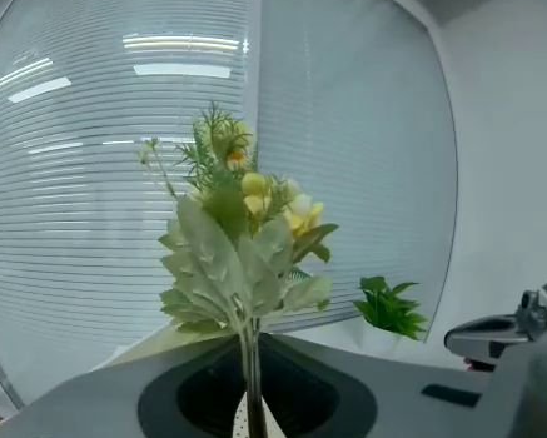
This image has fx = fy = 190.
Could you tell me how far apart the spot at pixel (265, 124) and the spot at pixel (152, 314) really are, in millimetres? 542 millimetres
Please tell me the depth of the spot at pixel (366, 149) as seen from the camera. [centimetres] 56.3 centimetres
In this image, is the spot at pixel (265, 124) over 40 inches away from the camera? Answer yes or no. No
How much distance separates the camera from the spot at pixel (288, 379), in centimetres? 6.2 centimetres
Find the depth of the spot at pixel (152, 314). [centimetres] 35.9 centimetres
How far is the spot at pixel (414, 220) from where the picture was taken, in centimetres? 66.8 centimetres
